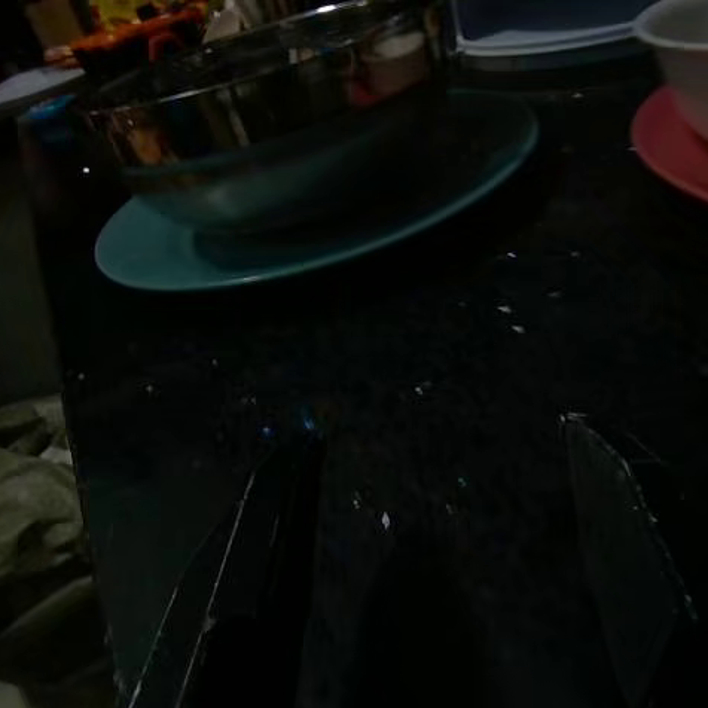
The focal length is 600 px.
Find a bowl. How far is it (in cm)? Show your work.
Pixel: (277, 125)
Edges: (125, 179), (442, 73)
Span in the image = sqrt((442 - 125)**2 + (179 - 73)**2) = 334 px
Real span ~ 12.2 cm
Depth = focal length * real span / span in the image = 600 * 12.2 / 334 = 21.9 cm
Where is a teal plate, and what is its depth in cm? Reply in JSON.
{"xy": [485, 133], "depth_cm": 28.2}
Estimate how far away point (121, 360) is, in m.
0.22
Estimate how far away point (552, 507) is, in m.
0.12
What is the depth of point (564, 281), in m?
0.19
